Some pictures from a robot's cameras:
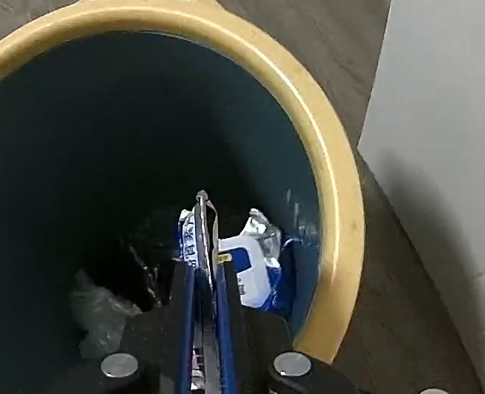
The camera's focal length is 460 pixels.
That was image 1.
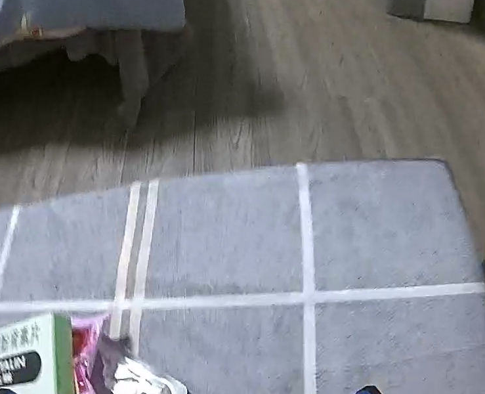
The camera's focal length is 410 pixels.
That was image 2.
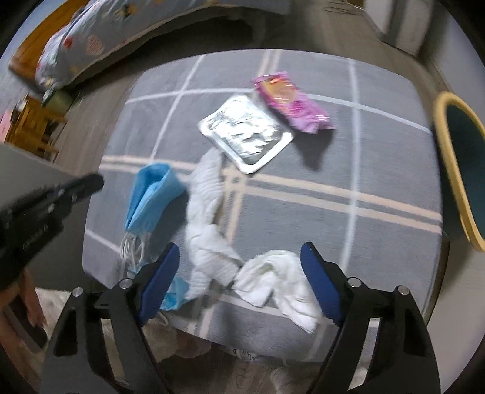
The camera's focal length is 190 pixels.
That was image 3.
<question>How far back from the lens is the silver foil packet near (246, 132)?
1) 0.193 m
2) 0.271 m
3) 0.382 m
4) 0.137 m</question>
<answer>1</answer>
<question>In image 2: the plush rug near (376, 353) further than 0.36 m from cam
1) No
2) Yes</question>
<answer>1</answer>
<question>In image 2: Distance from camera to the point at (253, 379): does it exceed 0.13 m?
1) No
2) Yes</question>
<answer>2</answer>
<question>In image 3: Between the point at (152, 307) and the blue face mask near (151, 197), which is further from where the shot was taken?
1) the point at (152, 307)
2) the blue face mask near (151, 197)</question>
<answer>2</answer>
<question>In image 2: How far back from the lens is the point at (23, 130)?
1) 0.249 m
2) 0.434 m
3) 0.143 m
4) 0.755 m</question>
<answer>4</answer>
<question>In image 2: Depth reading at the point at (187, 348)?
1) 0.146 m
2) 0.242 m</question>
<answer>2</answer>
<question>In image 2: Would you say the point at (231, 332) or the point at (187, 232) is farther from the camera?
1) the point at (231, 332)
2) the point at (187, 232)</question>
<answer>2</answer>
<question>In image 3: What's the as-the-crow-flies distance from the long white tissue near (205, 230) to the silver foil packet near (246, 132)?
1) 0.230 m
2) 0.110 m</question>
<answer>2</answer>
